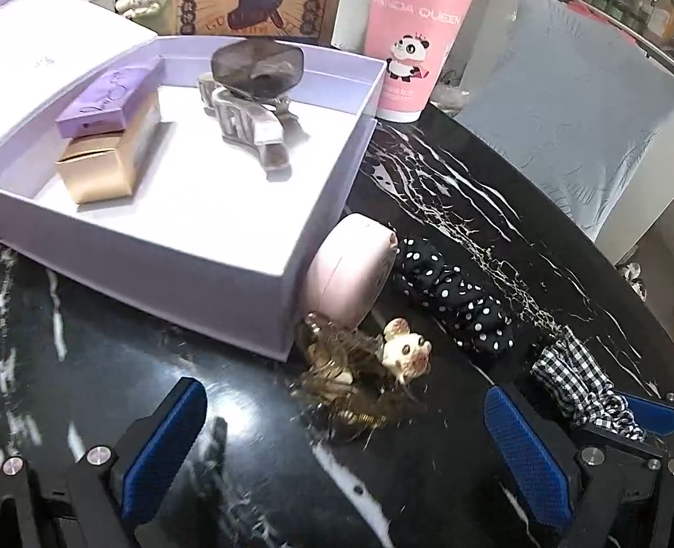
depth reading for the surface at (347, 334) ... 5 inches
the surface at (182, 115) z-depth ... 10 inches
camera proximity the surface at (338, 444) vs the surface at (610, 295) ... the surface at (338, 444)
